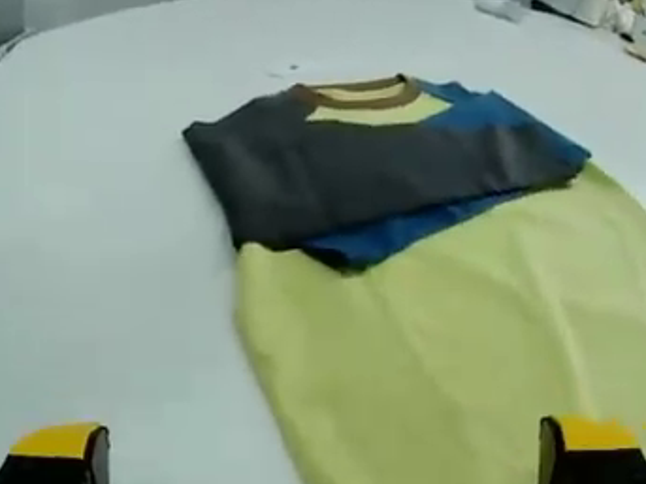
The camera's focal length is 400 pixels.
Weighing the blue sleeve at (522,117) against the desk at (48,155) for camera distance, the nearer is the desk.
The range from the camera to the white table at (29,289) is 19.1 centimeters.
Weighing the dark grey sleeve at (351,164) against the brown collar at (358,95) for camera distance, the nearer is the dark grey sleeve.
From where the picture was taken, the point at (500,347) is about 18.5 centimeters away.
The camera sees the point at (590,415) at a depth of 15.5 centimeters.
